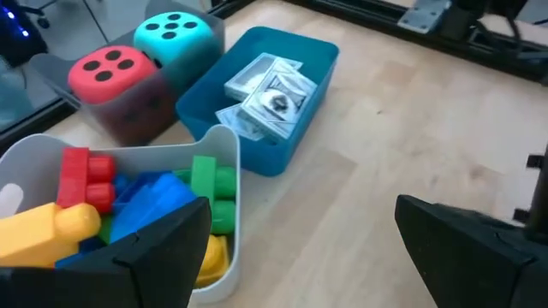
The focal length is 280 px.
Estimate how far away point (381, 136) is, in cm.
34.3
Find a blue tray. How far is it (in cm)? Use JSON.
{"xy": [267, 156], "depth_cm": 26.8}
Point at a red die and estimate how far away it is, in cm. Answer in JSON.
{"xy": [107, 72], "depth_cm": 28.5}
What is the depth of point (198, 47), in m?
0.332
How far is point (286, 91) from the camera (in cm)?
31.1
